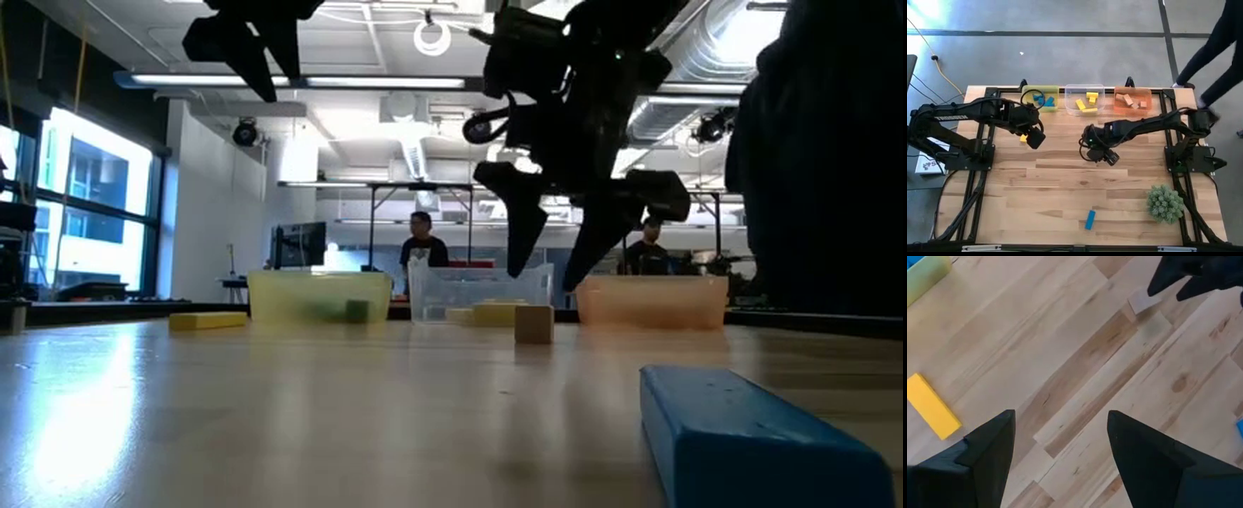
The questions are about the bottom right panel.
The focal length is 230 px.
With the gripper as reference, the yellow bar at 929,405 sits to the left.
The depth of the yellow bar at 929,405 is 11.6 inches.
